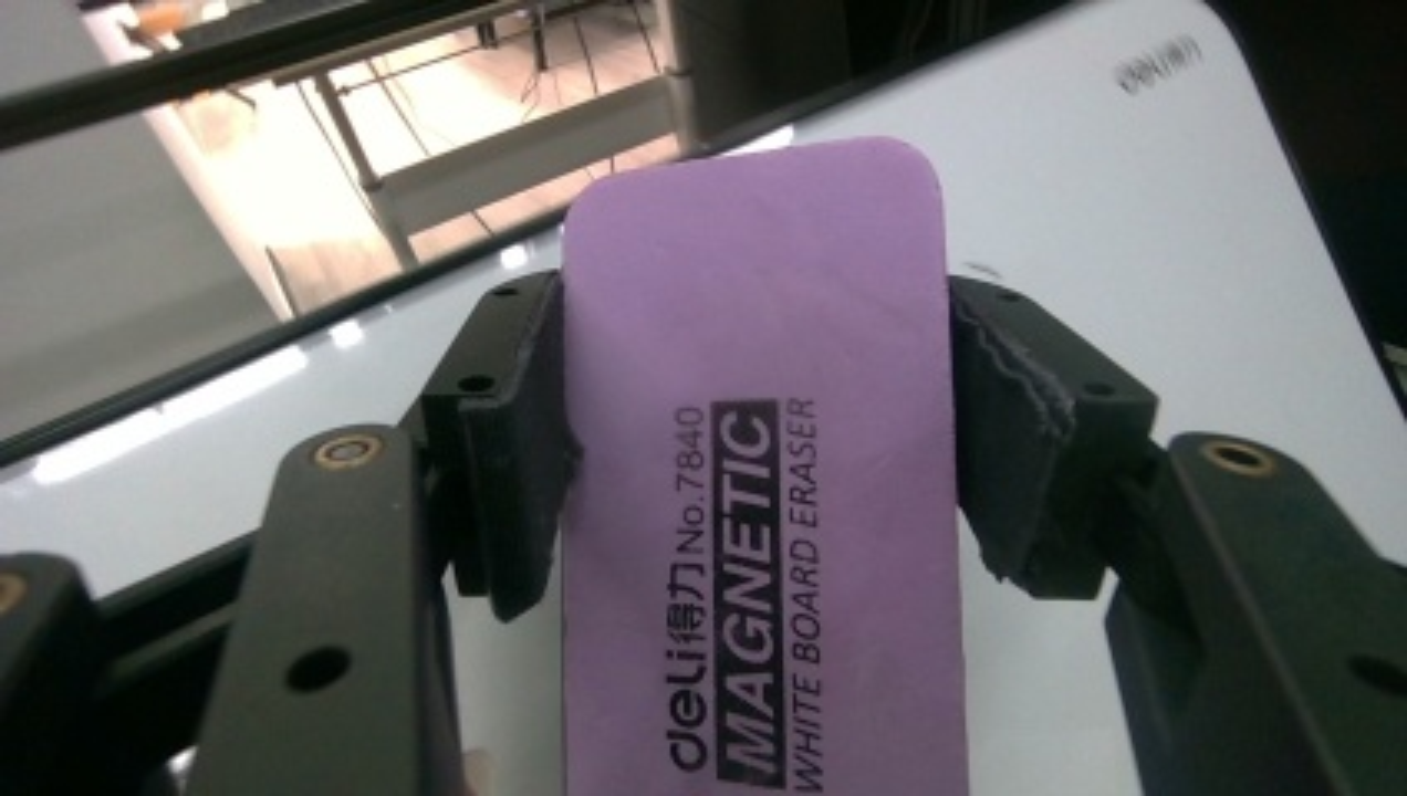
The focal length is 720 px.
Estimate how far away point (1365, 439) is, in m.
0.183
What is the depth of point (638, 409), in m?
0.100
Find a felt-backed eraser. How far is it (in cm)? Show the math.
Location: (764, 661)
Edge pixels: (578, 472), (953, 466)
Size in the image = sqrt((953 - 578)^2 + (472 - 466)^2) = 375 px
True size: about 5.1 cm
Distance = focal length * true size / size in the image = 720 * 5.1 / 375 = 9.8 cm
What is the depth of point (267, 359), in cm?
12.4
